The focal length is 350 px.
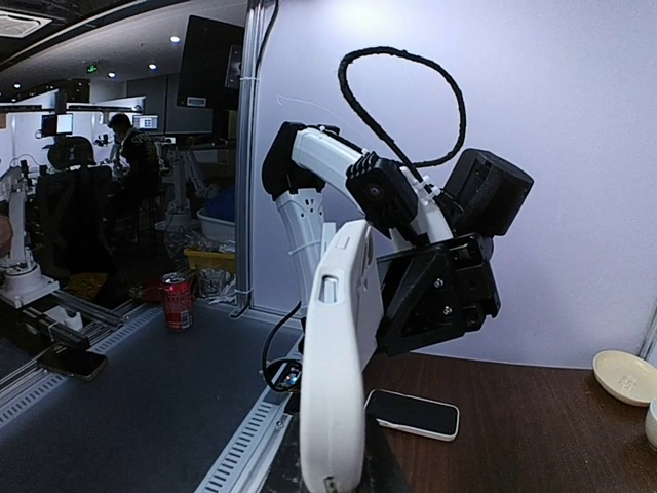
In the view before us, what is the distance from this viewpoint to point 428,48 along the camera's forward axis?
573mm

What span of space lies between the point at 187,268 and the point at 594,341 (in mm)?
1097

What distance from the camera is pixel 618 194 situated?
550mm

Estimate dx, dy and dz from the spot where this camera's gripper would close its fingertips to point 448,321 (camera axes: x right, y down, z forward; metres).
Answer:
(0.078, 0.000, 0.137)

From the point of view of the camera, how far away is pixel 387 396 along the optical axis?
0.531 m

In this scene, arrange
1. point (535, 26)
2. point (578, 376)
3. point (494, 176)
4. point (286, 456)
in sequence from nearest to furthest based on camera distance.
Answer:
point (286, 456) → point (494, 176) → point (535, 26) → point (578, 376)

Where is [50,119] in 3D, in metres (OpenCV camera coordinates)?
(-2.449, -1.077, 2.193)

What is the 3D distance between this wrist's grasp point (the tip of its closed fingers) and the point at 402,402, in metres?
0.485

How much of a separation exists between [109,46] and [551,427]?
5.277 meters

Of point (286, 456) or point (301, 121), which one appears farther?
point (301, 121)

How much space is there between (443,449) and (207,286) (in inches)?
26.88

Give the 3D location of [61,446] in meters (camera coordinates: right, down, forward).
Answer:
(-0.387, 0.287, 0.330)

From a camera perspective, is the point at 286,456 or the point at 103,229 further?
the point at 103,229

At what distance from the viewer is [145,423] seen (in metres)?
0.420

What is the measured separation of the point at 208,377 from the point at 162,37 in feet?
14.671

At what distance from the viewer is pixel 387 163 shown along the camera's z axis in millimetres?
226

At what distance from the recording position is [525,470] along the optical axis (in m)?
0.373

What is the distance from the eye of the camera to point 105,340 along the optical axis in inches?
23.53

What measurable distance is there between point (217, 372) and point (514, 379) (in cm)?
56.5

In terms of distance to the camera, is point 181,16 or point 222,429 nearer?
point 222,429

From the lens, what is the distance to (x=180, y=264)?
965 mm

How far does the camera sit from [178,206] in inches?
50.55

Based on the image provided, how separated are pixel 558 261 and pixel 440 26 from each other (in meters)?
0.525

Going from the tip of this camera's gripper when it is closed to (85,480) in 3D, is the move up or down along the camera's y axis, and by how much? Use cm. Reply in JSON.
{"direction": "down", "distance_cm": 24.8}

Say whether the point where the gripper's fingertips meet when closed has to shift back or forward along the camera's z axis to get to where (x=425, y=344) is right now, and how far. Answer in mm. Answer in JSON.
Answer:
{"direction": "forward", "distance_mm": 126}

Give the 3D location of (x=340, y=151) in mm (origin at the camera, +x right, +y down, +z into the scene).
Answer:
(9, -116, 430)

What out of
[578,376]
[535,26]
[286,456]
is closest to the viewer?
[286,456]
